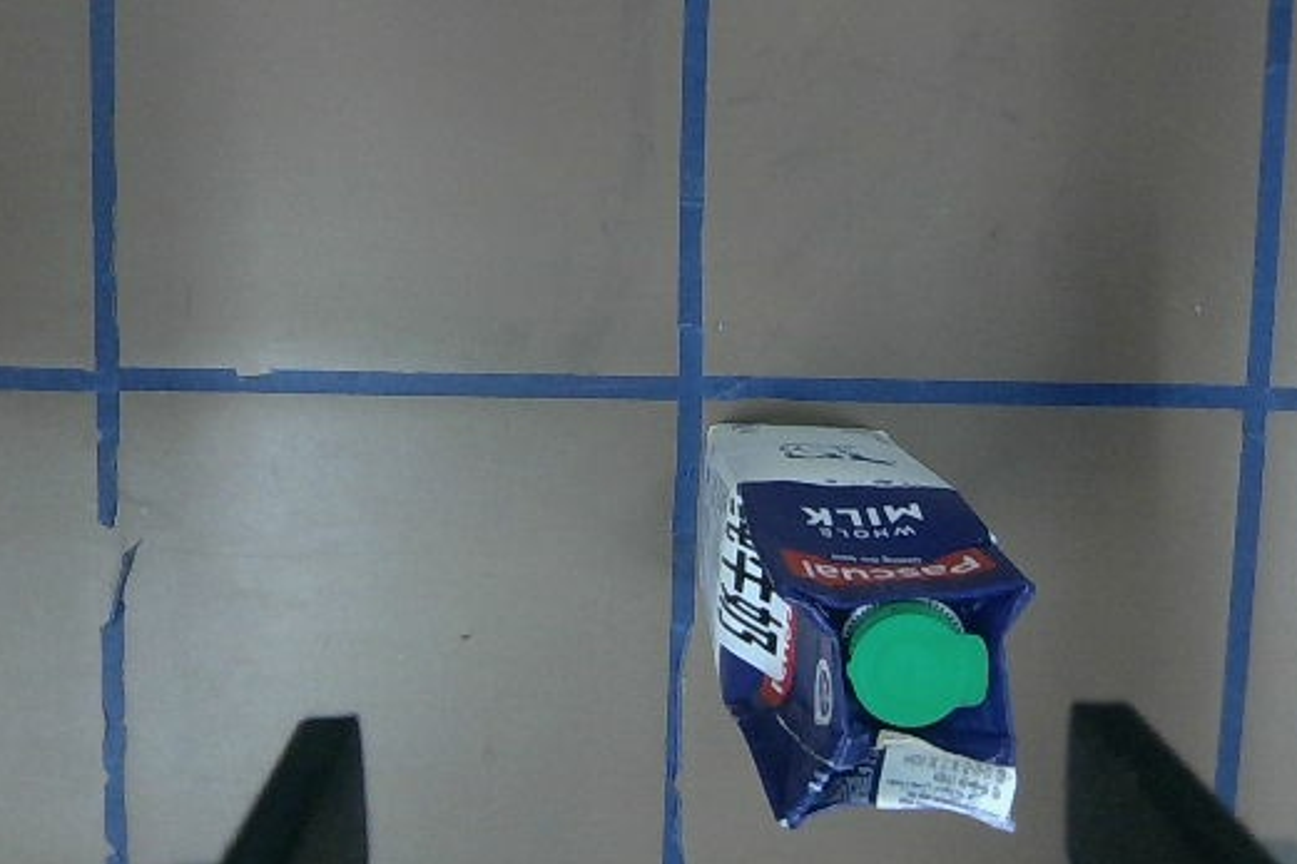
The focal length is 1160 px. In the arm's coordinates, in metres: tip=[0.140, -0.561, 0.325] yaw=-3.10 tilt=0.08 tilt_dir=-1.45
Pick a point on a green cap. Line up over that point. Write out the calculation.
Green cap: pixel (919, 666)
Going straight down, the gripper lands at: (659, 432)
Error right in the picture ≈ 0.063 m
Error up in the picture ≈ -0.037 m
Picture right, in the arm's axes = (cos(yaw), sin(yaw)) = (cos(-3.10), sin(-3.10)) = (-0.999, -0.042)
Picture up, in the arm's axes = (-sin(yaw), cos(yaw)) = (0.042, -0.999)
Move = error right × picture right + error up × picture up = 0.063 × (-0.999, -0.042) + (-0.037) × (0.042, -0.999) = (-0.064, 0.034) m
Goal = tip + move = (0.140, -0.561) + (-0.064, 0.034) = (0.076, -0.527) m
Distance to move = √((-0.064)² + 0.034²) = 0.072 m
Lined up before moving (within 0.02 m)? 0.072 ≥ 0.02, so no
